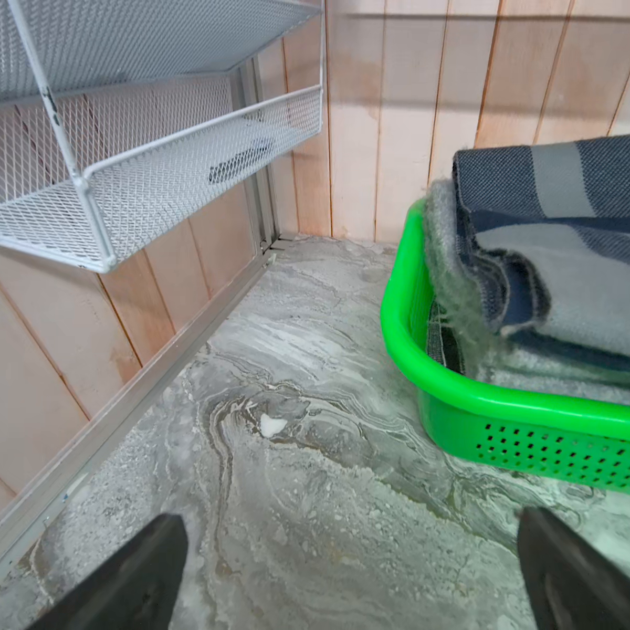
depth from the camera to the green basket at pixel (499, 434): approx. 20 cm
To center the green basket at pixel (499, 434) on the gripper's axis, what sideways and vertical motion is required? 8 cm right, 5 cm down
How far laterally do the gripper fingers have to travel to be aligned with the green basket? 8 cm right
